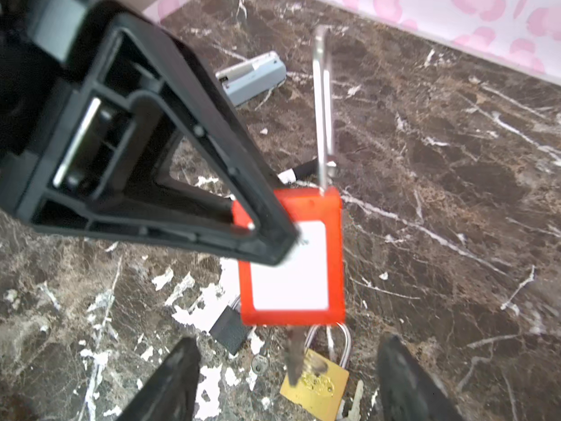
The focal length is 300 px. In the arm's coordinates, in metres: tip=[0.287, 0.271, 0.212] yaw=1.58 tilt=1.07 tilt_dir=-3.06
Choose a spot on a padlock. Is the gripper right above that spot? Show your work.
Padlock: at (319, 391)
Going straight down, the gripper lands at: (313, 383)
Offset right in the image ≈ 0.005 m
Offset up in the image ≈ -0.005 m
Image right, in the arm's axes = (cos(yaw), sin(yaw)) = (cos(1.58), sin(1.58)) = (-0.009, 1.000)
Image up, in the arm's axes = (-sin(yaw), cos(yaw)) = (-1.000, -0.009)
Move = offset right × image right + offset up × image up = 0.005 × (-0.009, 1.000) + (-0.005) × (-1.000, -0.009) = (0.005, 0.005) m
Goal = tip + move = (0.287, 0.271) + (0.005, 0.005) = (0.292, 0.276) m
Distance to move = √(0.005² + 0.005²) = 0.007 m
Lined up (within 0.02 m)? 0.007 < 0.02, so yes
